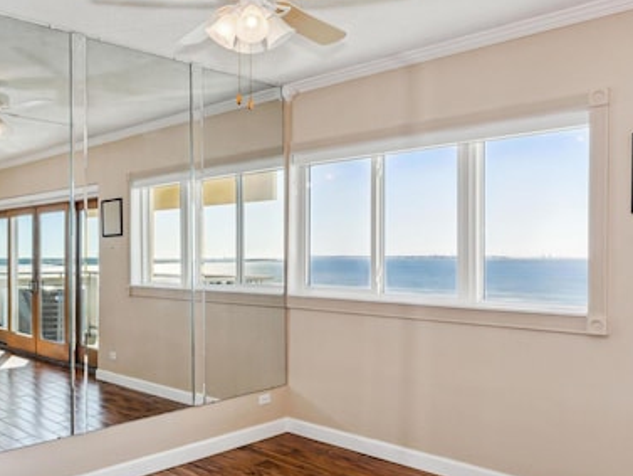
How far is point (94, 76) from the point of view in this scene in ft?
11.5

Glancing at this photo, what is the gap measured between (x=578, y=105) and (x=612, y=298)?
106 centimetres

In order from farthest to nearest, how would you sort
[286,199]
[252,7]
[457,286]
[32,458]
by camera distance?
[286,199]
[457,286]
[32,458]
[252,7]

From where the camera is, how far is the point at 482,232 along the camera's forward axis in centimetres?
389

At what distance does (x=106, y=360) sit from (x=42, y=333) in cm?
45

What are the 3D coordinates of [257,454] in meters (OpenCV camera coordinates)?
(-0.43, 1.55, 4.15)

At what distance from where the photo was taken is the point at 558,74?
3.54 meters

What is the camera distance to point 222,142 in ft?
14.3

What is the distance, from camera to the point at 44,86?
10.7 feet

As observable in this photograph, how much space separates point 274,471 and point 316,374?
0.90 metres

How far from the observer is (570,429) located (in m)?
3.47

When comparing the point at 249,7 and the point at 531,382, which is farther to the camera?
the point at 531,382

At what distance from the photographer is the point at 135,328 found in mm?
3821

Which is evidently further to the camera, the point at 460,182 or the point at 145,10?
the point at 460,182

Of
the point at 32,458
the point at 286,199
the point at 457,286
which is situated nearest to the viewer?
the point at 32,458

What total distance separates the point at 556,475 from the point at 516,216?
4.92 ft

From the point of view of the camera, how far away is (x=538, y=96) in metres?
3.60

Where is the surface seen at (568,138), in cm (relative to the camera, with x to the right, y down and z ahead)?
(140, -56, 359)

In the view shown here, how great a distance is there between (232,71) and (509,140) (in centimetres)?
199

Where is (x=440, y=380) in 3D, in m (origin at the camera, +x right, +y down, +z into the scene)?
(0.79, 0.93, 3.93)

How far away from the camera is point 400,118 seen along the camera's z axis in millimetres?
4122

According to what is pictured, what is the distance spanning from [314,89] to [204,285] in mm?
1704

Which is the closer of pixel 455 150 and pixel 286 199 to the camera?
pixel 455 150
